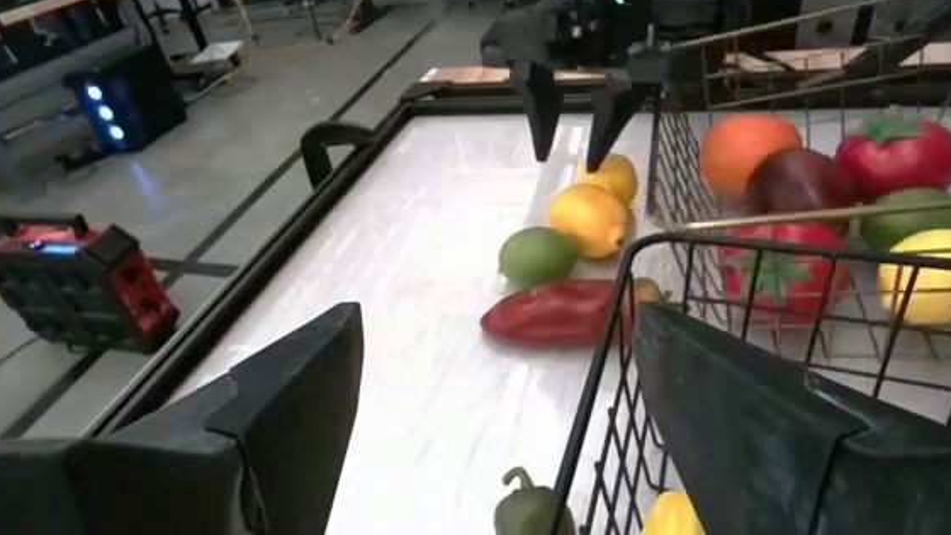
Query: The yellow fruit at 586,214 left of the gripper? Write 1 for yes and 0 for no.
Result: 0
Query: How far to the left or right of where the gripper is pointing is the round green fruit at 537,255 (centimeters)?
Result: right 5.7 cm
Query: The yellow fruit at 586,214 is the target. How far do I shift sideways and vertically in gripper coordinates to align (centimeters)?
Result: right 9.7 cm / down 7.6 cm
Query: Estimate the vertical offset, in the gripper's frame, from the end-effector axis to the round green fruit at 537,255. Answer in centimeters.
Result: down 10.1 cm
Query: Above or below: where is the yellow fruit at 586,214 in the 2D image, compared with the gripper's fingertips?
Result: above
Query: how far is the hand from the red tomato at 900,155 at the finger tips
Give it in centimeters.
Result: 36.1 cm
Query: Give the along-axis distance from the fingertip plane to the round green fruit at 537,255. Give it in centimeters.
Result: 28.7 cm
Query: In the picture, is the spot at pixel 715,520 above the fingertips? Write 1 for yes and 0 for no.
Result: 0
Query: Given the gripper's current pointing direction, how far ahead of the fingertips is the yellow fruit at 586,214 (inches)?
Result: 12.3 in
